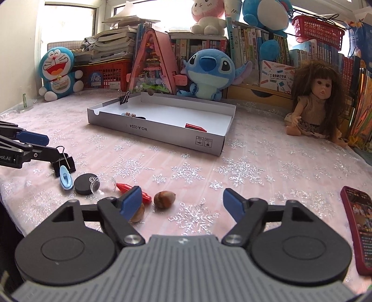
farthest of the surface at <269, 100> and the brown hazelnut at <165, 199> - the surface at <269, 100>
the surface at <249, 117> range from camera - 0.467 m
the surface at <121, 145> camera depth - 0.278 m
